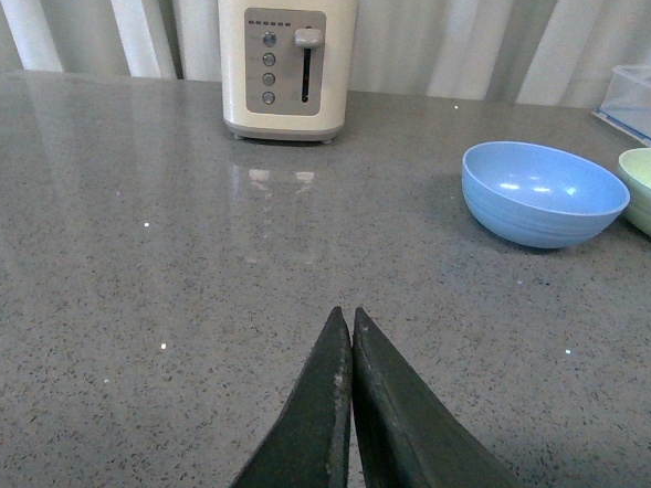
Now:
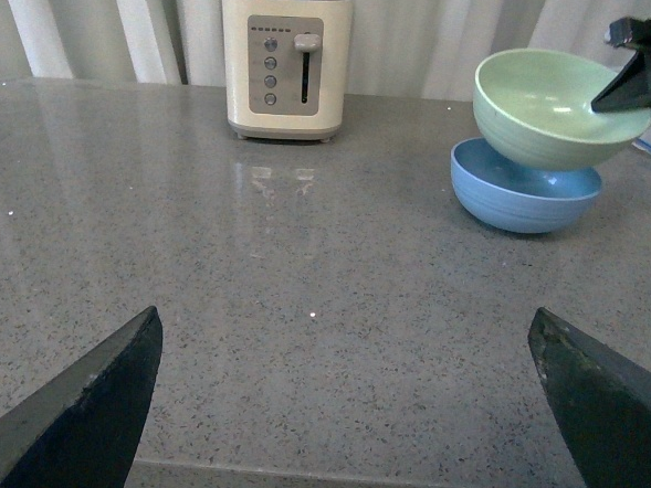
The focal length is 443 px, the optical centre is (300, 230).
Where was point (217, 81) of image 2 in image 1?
[213, 77]
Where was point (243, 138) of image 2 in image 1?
[240, 139]
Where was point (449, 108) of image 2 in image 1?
[456, 107]
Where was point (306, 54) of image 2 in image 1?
[307, 50]
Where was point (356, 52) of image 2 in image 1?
[359, 47]
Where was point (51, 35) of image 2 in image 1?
[40, 27]
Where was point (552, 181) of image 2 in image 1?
[570, 191]
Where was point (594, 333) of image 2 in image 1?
[621, 365]
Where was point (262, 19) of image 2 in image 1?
[260, 12]
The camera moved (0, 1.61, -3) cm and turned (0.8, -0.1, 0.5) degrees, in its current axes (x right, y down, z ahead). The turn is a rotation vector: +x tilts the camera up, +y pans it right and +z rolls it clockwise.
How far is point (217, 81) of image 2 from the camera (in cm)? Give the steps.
Match in image 1: (213, 77)
Lens distortion: small
Without the rotation = (213, 77) rotated by (-0.8, 0.1, -0.5) degrees = (213, 85)
Shift in x = 213 - 217 = -4 px, too small to triangulate
Depth by eye ≈ 80.8 cm
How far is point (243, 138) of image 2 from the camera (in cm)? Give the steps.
Match in image 1: (240, 139)
Lens distortion: small
Without the rotation = (240, 139) rotated by (-0.8, 0.1, -0.5) degrees = (240, 146)
Shift in y = 146 - 138 = 8 px, too small to triangulate
Depth by eye ≈ 60.0 cm
